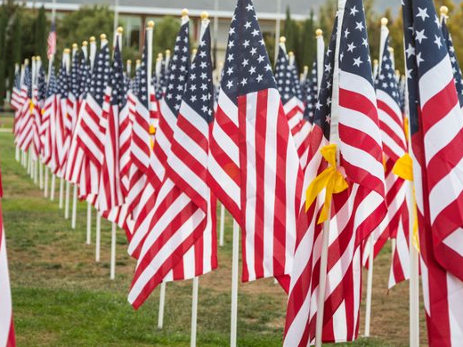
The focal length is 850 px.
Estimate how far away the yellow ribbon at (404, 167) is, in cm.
478.5
